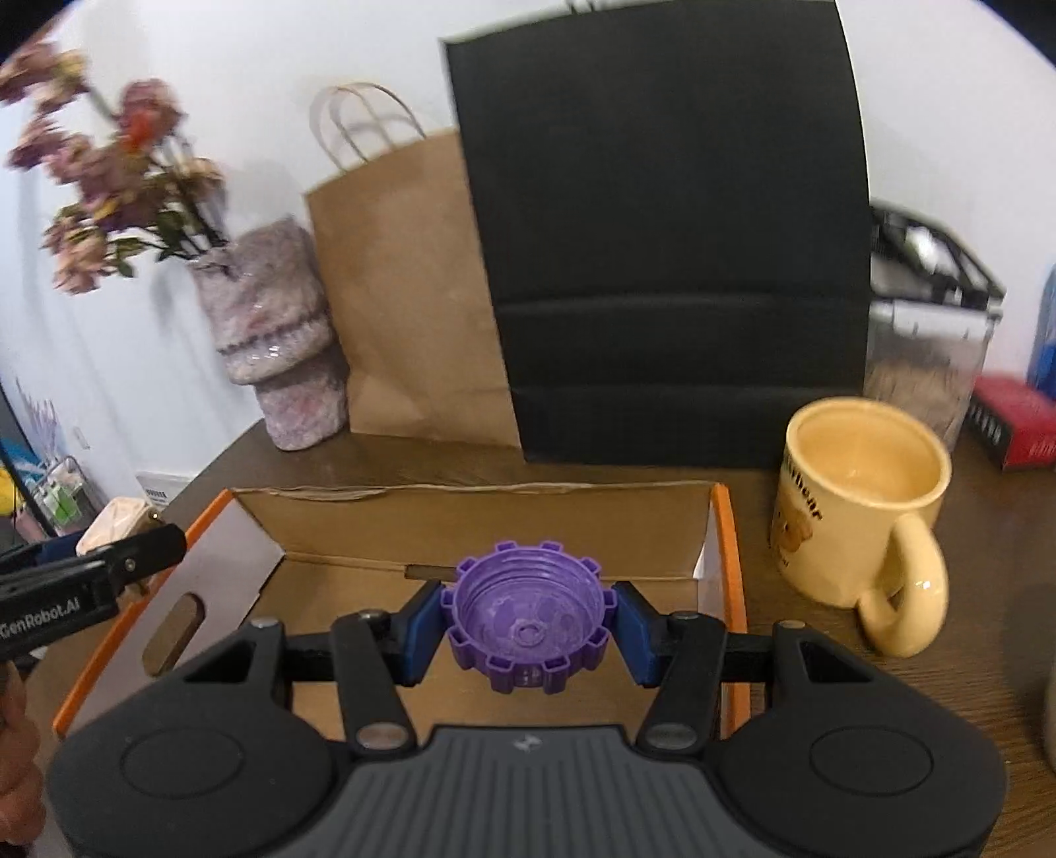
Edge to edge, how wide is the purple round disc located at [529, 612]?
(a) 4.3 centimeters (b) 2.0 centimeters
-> (a)
